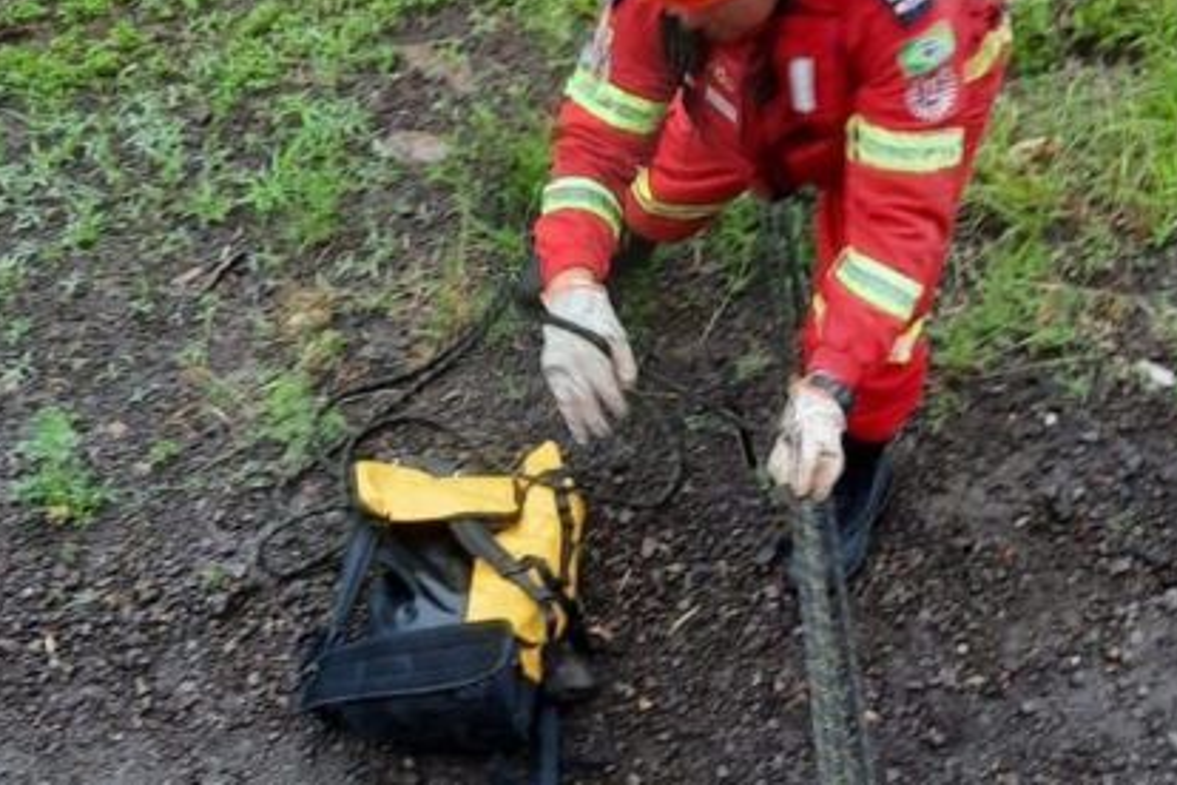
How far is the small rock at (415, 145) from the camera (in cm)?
431.6
